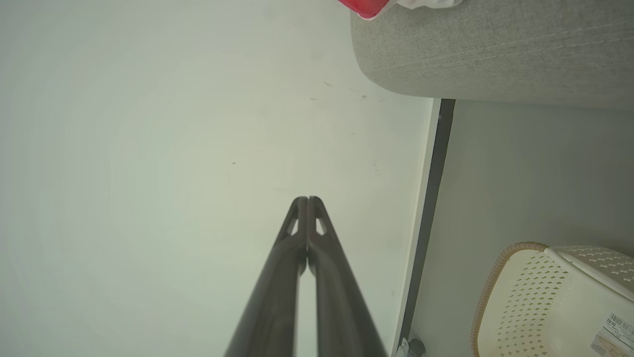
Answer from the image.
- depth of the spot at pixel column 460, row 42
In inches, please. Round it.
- 7 inches
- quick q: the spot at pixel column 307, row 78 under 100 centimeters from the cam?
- Yes
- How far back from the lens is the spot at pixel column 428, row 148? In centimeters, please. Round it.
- 67 centimeters
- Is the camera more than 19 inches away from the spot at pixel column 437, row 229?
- Yes
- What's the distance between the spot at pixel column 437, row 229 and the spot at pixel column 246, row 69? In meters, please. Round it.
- 0.71 meters
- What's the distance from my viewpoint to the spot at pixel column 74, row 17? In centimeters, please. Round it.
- 45 centimeters
